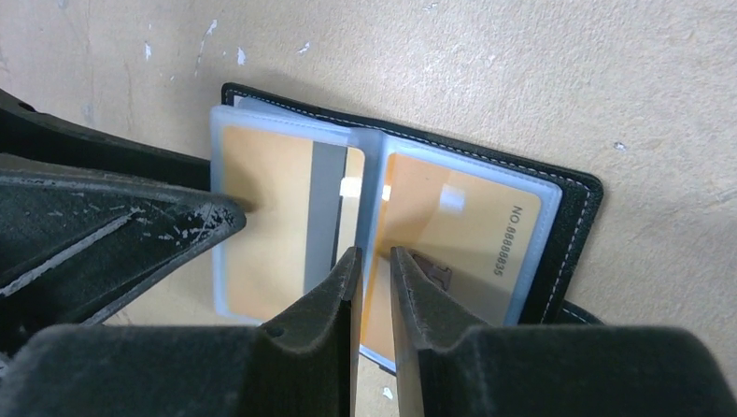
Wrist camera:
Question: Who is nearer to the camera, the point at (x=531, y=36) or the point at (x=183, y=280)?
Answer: The point at (x=531, y=36) sits closer.

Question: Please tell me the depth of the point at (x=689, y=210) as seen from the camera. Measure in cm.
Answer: I'd say 10.6cm.

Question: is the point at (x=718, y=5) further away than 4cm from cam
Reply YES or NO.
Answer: YES

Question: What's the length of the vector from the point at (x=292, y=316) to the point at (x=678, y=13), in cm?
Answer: It's about 11.7cm.

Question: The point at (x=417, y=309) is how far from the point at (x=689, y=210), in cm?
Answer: Straight line: 8.1cm.

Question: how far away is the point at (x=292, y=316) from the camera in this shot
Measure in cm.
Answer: 8.5cm from the camera.

